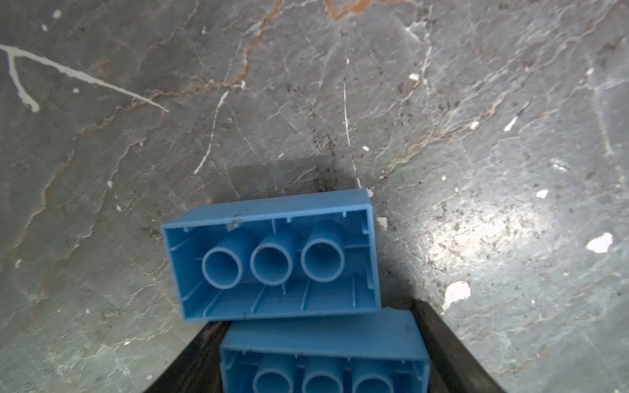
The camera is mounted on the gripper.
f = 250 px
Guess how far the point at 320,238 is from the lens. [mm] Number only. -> 75
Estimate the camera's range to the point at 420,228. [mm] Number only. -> 93
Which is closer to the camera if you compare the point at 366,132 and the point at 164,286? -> point at 366,132
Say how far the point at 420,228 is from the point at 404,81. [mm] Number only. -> 49
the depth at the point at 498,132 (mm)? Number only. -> 82
